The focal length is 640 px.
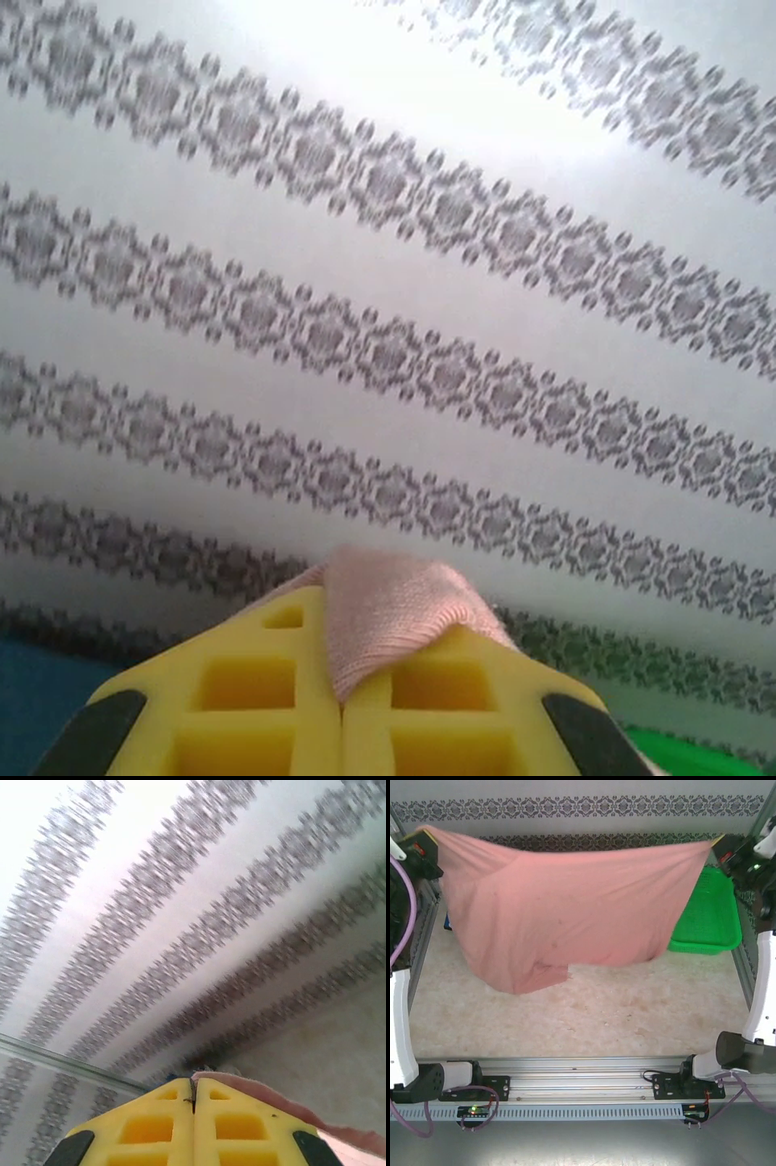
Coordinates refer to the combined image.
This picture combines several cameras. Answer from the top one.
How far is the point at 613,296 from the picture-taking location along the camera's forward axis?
573 mm

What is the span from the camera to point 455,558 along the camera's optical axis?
0.671 m

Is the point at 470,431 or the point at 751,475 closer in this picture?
the point at 470,431

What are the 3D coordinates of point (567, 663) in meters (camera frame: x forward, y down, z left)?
(0.767, 0.328, -0.211)

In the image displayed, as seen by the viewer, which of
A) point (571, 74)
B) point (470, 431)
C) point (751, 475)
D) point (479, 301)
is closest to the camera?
point (571, 74)

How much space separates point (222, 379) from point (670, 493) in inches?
18.58

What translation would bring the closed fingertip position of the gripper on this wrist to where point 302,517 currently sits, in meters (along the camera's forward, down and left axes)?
(0.524, 0.091, 0.077)

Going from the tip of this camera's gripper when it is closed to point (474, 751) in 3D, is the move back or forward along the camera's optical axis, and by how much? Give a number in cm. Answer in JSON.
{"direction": "back", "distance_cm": 3.2}

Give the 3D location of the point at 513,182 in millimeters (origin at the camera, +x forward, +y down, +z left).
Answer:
(514, -163, -99)

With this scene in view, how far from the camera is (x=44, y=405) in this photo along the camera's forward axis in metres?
0.524

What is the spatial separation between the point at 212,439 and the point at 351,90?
0.311 metres

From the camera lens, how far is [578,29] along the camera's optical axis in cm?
47.5

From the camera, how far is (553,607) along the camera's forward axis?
724 millimetres

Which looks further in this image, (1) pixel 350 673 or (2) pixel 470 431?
(2) pixel 470 431

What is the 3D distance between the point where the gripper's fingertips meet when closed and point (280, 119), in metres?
0.442

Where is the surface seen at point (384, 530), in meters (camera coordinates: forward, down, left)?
(0.641, 0.144, 0.005)

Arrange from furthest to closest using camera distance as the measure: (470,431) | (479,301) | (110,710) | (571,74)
(470,431) > (479,301) > (571,74) > (110,710)

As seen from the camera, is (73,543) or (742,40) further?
(73,543)

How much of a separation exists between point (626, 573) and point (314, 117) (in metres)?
0.572

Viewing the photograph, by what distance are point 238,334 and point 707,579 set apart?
1.945ft

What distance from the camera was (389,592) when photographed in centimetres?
8.2

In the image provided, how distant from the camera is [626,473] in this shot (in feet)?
2.161

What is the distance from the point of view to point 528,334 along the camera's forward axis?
1.883 ft

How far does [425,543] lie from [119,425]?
32.2cm

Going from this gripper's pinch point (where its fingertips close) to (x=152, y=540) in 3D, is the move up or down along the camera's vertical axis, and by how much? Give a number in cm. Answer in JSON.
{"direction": "down", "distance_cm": 11.4}

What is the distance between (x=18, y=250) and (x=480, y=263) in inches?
14.47

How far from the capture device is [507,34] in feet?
1.533
